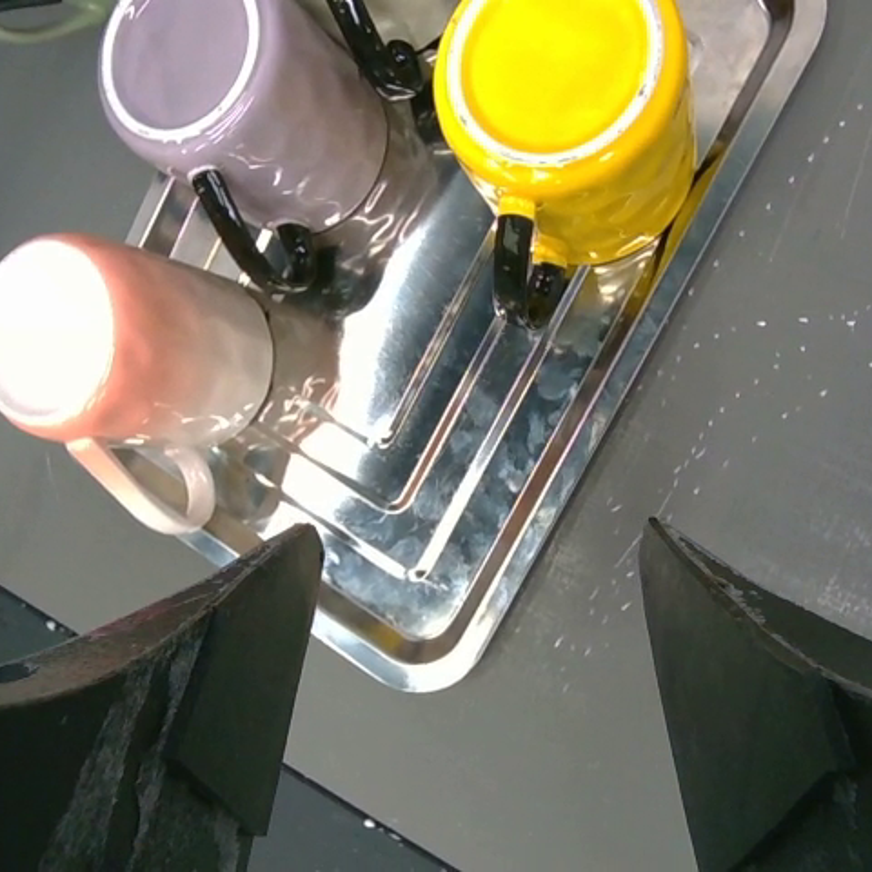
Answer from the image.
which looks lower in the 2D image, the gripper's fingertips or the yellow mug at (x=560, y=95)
In the 2D image, the gripper's fingertips appear lower than the yellow mug at (x=560, y=95).
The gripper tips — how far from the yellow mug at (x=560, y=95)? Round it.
The separation between the fingertips and the yellow mug at (x=560, y=95) measures 15 centimeters.
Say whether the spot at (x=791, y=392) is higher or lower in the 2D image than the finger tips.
The spot at (x=791, y=392) is higher in the 2D image.
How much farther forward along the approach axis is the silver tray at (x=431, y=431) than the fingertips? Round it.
The along-axis distance from the fingertips to the silver tray at (x=431, y=431) works out to 13 centimeters.
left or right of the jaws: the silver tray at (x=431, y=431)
With respect to the fingers, the silver tray at (x=431, y=431) is located on the left.
